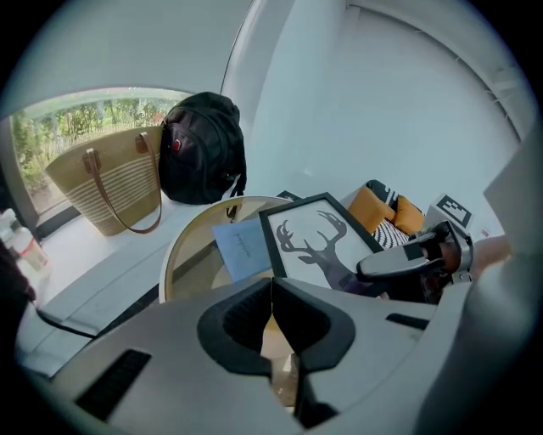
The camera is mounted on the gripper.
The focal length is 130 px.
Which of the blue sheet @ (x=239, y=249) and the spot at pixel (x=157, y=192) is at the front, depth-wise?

The blue sheet @ (x=239, y=249)

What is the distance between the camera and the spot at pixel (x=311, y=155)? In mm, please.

About 1392 mm

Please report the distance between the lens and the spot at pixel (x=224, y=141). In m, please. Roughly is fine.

About 0.30 m

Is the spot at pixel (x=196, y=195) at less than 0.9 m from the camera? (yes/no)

Yes

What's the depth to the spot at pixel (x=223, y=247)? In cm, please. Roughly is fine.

About 28 cm

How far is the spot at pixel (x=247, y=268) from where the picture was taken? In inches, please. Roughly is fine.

About 10 in

